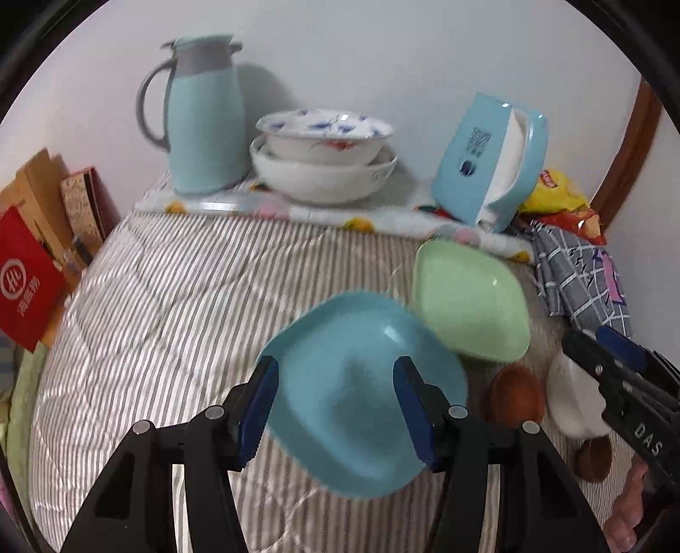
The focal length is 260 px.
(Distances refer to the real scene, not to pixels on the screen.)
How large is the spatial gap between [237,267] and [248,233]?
0.05 m

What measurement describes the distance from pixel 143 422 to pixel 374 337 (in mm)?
178

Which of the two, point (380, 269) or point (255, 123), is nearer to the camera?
point (380, 269)

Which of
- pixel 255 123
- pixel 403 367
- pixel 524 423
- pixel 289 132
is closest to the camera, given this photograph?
pixel 524 423

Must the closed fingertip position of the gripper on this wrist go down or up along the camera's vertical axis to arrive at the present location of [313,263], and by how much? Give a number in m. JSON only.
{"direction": "up", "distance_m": 0.069}

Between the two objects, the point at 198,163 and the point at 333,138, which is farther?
the point at 198,163

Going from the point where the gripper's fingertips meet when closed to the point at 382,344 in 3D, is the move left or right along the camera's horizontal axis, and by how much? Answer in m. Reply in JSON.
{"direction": "right", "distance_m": 0.038}

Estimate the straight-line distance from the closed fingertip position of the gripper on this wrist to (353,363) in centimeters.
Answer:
7.6

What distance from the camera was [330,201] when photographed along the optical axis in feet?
0.96

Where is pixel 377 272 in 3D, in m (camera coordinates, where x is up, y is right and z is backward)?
(0.025, 0.045, -0.277)

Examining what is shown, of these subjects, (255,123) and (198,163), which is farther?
(255,123)

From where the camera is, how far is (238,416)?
7.4 cm

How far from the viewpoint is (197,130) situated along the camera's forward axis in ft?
0.83

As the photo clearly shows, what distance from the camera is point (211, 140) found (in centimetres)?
27.3

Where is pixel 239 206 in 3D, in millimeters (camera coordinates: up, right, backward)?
(109, -119, -291)

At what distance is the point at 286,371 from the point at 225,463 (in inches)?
5.21

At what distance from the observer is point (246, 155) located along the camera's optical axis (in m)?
0.34

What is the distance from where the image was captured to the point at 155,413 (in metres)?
0.16

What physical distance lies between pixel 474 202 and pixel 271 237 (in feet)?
0.90

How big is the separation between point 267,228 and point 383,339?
0.19 metres

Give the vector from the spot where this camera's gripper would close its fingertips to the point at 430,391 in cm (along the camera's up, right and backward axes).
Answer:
(0.0, 3.5, 4.3)

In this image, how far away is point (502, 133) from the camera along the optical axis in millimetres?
231

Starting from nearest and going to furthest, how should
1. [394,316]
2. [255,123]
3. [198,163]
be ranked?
[394,316] < [198,163] < [255,123]

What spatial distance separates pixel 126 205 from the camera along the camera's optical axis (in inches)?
18.78

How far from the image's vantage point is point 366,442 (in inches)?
6.72

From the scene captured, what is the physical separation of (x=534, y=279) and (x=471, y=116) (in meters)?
0.25

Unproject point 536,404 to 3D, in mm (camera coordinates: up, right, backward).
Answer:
(-103, 190, -177)
